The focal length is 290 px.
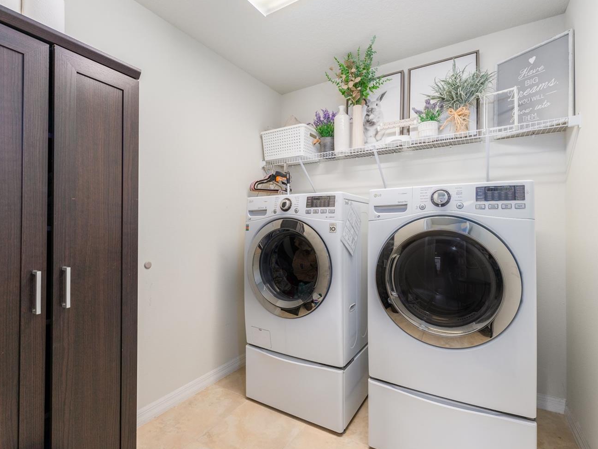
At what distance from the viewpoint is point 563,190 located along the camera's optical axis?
1.75 metres

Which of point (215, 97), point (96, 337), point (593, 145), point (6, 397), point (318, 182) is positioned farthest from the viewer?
point (318, 182)

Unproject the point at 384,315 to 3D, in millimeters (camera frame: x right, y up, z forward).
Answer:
(435, -458, 1478)

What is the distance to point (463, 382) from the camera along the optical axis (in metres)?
1.30

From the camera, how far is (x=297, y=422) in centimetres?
174

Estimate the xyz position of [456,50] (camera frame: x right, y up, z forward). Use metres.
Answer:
(1.14, 1.26, 2.06)

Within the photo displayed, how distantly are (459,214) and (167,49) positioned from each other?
6.57ft

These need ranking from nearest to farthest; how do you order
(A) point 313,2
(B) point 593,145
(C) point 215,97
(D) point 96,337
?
(D) point 96,337, (B) point 593,145, (A) point 313,2, (C) point 215,97

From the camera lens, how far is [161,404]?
182 cm

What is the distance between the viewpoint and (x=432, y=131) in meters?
1.94

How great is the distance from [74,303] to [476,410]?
167 centimetres

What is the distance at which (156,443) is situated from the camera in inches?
62.3

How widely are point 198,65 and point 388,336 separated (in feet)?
7.02

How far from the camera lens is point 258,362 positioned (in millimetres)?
1898

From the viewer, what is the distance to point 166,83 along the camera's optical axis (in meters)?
1.87

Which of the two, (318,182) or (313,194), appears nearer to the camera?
(313,194)

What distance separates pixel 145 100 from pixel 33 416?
1.56 m

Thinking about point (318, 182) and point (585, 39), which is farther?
point (318, 182)

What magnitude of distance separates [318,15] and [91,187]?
164 centimetres

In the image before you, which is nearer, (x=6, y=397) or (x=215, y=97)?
(x=6, y=397)

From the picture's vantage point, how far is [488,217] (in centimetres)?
127

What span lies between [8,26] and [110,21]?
3.01ft

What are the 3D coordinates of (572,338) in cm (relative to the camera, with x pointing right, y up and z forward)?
(154, -64, 161)
